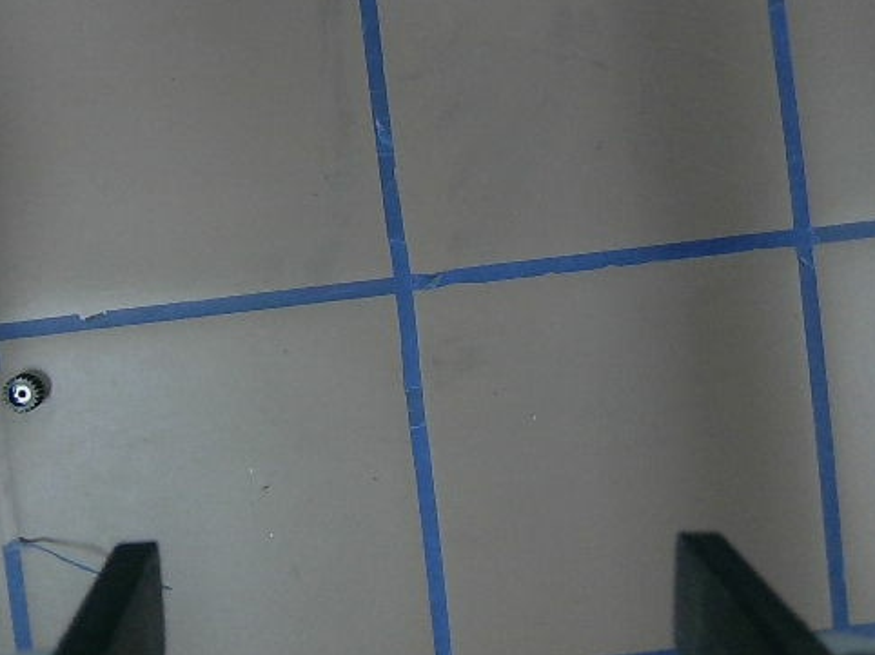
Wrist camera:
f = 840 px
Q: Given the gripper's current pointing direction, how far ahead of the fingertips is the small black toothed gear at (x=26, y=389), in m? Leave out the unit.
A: 0.325
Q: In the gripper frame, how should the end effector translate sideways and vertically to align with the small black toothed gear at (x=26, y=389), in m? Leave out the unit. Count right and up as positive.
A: [-0.201, -0.058]
